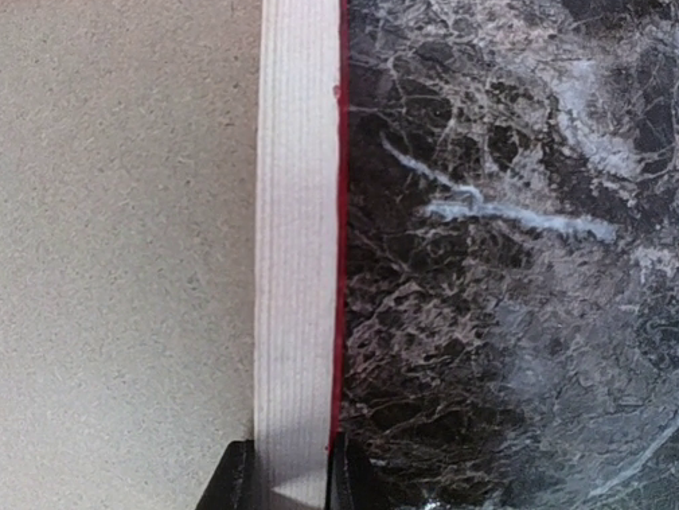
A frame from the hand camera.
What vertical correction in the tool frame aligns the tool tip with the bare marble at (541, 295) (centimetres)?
up 3.2
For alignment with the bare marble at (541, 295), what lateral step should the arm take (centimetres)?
right 5.6
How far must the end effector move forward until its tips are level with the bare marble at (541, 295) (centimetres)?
1.6
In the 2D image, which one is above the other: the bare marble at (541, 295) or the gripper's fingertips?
the bare marble at (541, 295)
